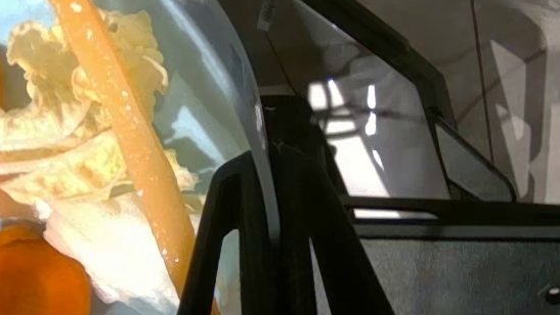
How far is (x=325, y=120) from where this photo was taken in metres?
0.644

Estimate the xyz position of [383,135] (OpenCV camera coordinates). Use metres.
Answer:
(0.096, -0.020, 0.643)

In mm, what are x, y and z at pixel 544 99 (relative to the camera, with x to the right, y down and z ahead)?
(309, -67, 817)

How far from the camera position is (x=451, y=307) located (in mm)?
248

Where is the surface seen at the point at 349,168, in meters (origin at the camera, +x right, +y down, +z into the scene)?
(0.065, 0.012, 0.653)

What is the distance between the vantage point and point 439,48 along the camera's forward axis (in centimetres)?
81.9

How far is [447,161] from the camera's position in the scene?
0.681 meters

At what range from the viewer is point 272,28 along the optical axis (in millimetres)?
611

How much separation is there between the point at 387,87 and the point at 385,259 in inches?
15.65

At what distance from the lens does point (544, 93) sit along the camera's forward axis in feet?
2.674

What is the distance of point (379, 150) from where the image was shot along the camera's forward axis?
0.648 meters

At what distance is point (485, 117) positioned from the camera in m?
0.843

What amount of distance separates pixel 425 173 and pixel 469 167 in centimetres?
6.6

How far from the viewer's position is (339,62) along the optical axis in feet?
2.034
